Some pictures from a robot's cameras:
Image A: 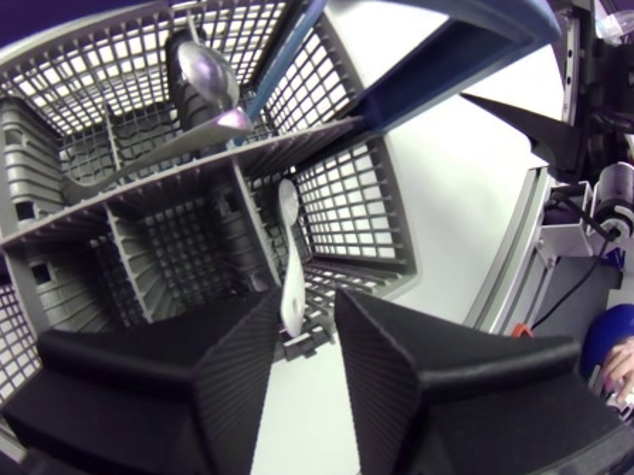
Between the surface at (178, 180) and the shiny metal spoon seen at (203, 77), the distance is 3.9 centimetres.
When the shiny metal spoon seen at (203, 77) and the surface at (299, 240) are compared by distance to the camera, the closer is the shiny metal spoon seen at (203, 77).
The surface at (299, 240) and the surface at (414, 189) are 12.4 centimetres apart.
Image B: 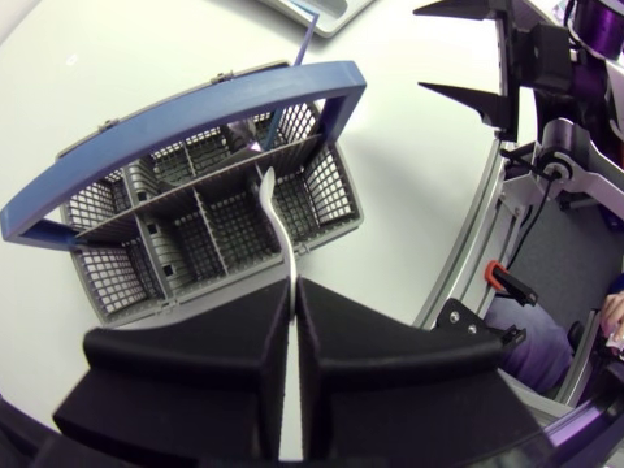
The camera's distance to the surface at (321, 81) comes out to 12.2 centimetres.
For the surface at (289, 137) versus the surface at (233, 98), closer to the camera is the surface at (233, 98).
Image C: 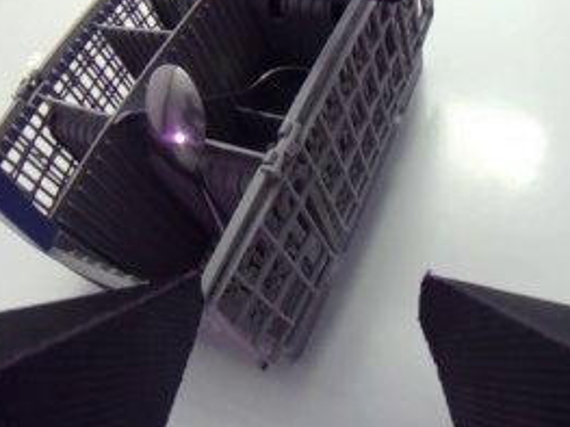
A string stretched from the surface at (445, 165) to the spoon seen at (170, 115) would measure 16.5 centimetres.
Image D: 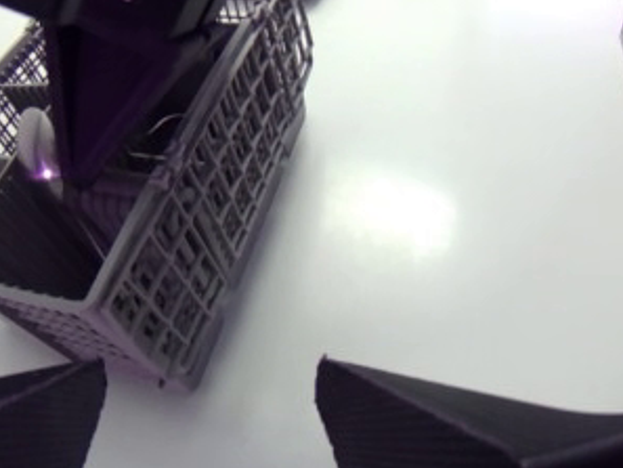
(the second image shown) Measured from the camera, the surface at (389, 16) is 38.0 centimetres away.
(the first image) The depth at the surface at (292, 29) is 13.8 centimetres.
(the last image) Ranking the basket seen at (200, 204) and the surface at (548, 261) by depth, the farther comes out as the surface at (548, 261).
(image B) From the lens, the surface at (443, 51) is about 39.9 centimetres away.
